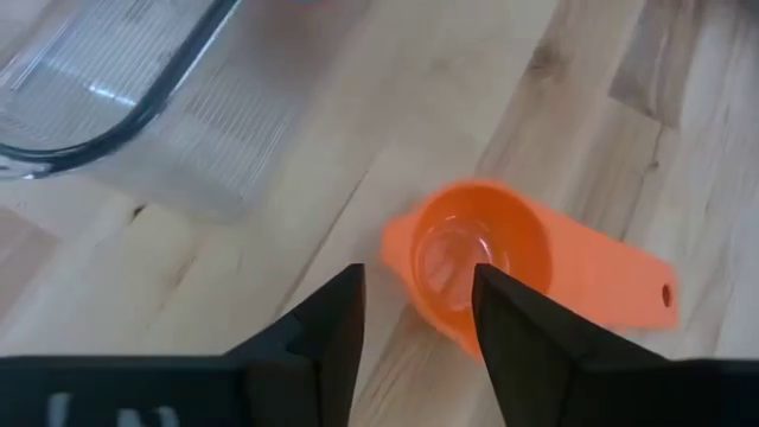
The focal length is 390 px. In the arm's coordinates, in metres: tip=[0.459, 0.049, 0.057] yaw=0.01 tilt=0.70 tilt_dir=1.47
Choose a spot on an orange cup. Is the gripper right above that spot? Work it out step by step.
Orange cup: pixel (478, 224)
Spot straight below the gripper: (410, 294)
Error right in the picture ≈ 0.030 m
Error up in the picture ≈ 0.030 m
Picture right, in the arm's axes = (cos(yaw), sin(yaw)) = (cos(0.01), sin(0.01)) = (1.000, 0.010)
Picture up, in the arm's axes = (-sin(yaw), cos(yaw)) = (-0.010, 1.000)
Move = error right × picture right + error up × picture up = 0.030 × (1.000, 0.010) + 0.030 × (-0.010, 1.000) = (0.030, 0.030) m
Goal = tip + move = (0.459, 0.049) + (0.030, 0.030) = (0.489, 0.079) m
Length of the move = √(0.030² + 0.030²) = 0.042 m
Lined up (within 0.02 m)? 0.042 ≥ 0.02, so no
